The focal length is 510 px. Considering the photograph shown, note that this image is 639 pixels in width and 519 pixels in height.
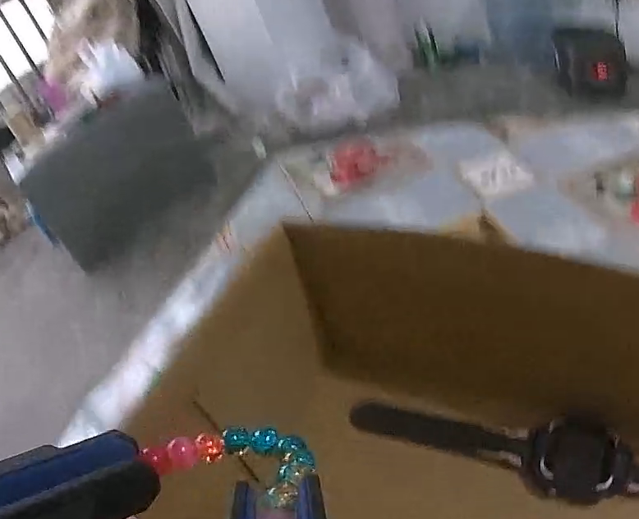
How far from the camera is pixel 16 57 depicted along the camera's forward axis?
2118 millimetres

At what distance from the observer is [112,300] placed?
135.5 cm

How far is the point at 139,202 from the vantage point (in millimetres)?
1545

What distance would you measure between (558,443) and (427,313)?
0.330 ft

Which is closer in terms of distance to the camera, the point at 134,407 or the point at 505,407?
the point at 134,407

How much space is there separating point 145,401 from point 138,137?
140.2 cm

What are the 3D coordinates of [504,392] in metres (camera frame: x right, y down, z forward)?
(0.108, 0.072, 0.272)

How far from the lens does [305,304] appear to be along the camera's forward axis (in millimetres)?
307

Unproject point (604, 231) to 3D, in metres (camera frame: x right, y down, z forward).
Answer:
(0.225, -0.034, 0.358)

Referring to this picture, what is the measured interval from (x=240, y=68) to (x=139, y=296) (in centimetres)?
97.9

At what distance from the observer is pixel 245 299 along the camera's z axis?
25.8cm

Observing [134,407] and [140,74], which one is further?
[140,74]

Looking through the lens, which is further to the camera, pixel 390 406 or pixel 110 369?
pixel 110 369

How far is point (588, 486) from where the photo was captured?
217 millimetres

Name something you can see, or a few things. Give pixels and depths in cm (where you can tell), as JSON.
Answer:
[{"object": "box", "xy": [524, 341], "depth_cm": 24.6}, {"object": "black wristwatch", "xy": [565, 464], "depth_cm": 22.5}, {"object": "bead string", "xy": [260, 443]}]

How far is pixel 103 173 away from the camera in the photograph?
1.415 metres

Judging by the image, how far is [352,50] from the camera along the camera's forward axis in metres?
1.800

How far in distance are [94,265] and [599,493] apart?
1.557 m
